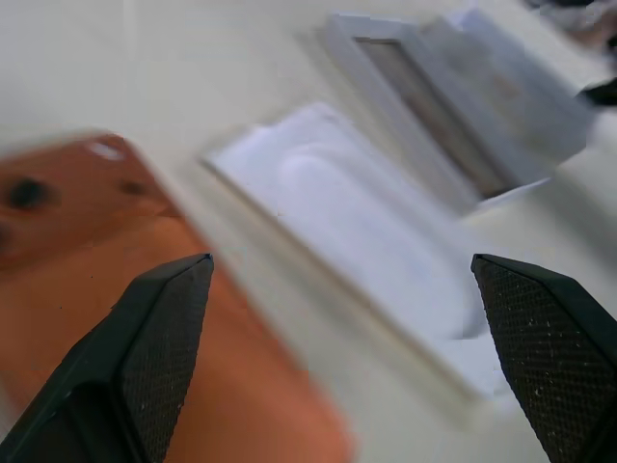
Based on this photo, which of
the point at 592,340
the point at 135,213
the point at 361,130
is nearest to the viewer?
the point at 592,340

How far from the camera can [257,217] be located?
0.566 feet

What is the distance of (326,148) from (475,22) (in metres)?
0.304

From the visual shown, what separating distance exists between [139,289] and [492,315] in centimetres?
8.1

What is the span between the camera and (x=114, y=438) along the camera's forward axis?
2.23 inches

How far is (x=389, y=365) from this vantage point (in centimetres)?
15.8

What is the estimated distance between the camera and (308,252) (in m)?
0.173

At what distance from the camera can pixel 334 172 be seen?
8.23 inches

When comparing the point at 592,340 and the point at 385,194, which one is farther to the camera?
the point at 385,194

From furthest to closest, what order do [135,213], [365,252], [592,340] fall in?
[365,252], [135,213], [592,340]

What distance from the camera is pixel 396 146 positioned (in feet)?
0.821

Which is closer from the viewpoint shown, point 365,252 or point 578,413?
point 578,413

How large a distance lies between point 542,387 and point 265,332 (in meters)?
0.087

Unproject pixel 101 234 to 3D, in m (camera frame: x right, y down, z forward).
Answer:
(-0.073, 0.001, 0.132)

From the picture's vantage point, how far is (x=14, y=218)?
0.121 metres

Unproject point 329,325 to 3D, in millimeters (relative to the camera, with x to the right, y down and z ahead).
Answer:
(8, 38, 157)

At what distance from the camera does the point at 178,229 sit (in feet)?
0.483

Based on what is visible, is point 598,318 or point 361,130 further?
point 361,130

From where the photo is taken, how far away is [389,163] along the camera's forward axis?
236 mm

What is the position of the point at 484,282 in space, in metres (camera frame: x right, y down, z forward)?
(0.045, 0.013, 0.098)

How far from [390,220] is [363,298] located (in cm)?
5.5

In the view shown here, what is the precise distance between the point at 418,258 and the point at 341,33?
20.2 centimetres

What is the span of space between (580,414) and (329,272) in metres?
0.116
